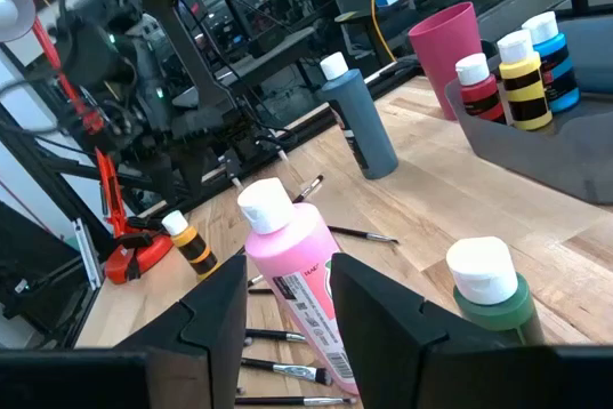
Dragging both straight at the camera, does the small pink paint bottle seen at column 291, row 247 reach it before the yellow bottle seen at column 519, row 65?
yes
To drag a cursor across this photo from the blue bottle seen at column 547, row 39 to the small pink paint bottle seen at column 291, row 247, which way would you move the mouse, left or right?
left
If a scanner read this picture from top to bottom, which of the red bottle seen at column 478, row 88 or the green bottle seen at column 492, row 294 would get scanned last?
the green bottle
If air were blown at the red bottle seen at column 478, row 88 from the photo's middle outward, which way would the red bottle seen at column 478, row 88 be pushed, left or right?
right
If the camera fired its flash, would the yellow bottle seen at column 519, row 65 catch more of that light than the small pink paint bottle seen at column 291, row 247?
no
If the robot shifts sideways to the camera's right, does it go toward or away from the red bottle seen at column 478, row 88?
toward
